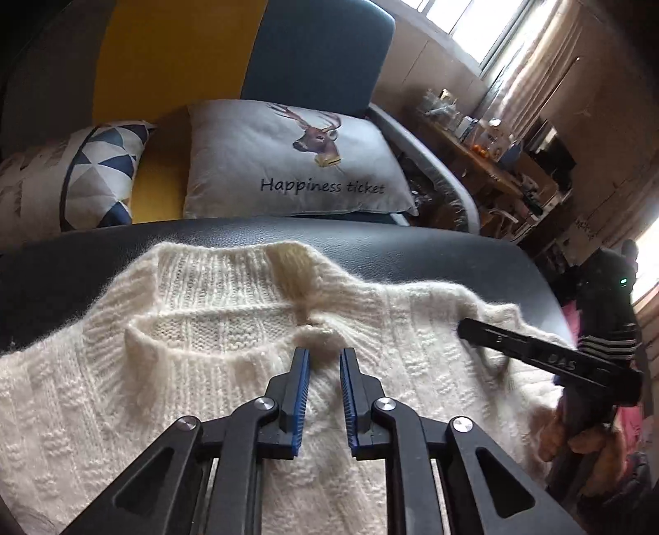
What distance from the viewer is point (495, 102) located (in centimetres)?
84.5

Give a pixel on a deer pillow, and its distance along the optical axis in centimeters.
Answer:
(288, 161), 41.7 centimeters

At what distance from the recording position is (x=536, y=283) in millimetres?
387

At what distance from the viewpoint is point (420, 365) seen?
0.496ft

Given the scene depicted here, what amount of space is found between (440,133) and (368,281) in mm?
942

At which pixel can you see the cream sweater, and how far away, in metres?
(198,370), 0.099 metres

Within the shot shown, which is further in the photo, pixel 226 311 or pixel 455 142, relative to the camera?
pixel 455 142

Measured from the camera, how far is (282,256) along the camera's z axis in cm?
14.4

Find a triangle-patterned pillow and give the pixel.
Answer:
[94, 173]

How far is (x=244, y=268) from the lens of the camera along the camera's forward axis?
0.462 ft

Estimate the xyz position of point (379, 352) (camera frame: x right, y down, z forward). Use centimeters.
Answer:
(3.2, 3.8, 14.3)

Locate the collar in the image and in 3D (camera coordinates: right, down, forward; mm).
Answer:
(214, 289), at (-59, 1, 127)

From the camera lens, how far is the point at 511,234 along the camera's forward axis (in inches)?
49.62

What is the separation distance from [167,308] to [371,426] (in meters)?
0.106

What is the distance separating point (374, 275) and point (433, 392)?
4.04 inches

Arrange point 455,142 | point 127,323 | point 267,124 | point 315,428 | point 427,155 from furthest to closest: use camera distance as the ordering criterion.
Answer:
point 455,142, point 427,155, point 267,124, point 315,428, point 127,323

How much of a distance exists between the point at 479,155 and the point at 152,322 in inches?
48.59

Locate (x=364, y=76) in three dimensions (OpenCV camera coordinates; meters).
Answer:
(0.111, -0.594, 0.523)

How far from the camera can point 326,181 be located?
46.3cm

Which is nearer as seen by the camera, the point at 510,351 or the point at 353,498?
the point at 353,498

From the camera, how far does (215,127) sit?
373 mm
